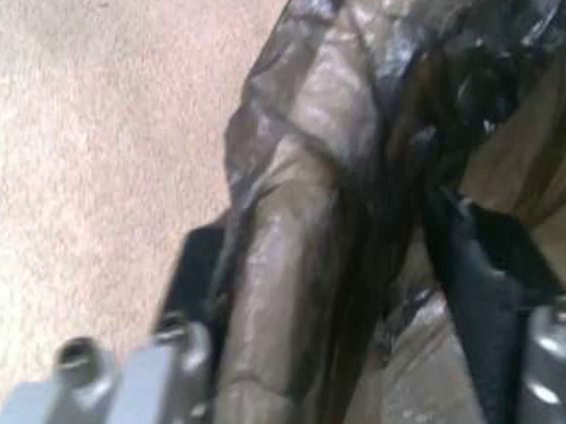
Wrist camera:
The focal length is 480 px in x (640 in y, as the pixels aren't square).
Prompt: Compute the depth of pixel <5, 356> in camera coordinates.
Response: Depth: 333 millimetres.

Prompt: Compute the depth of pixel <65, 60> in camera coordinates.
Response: Depth: 399 millimetres.

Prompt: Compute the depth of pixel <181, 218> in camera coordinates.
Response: Depth: 364 millimetres.

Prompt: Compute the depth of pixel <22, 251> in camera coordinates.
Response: Depth: 354 millimetres.

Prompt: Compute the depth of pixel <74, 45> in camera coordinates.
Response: Depth: 404 millimetres.

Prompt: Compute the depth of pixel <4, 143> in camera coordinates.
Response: Depth: 377 millimetres.

